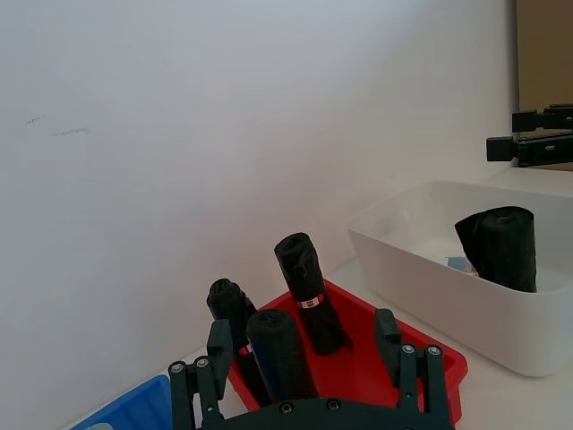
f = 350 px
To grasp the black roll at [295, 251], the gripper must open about 1.5 in.
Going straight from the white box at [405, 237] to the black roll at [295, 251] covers 11.0 in.
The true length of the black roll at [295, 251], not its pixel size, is 6.3 in.
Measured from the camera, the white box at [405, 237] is 23.7 in away.
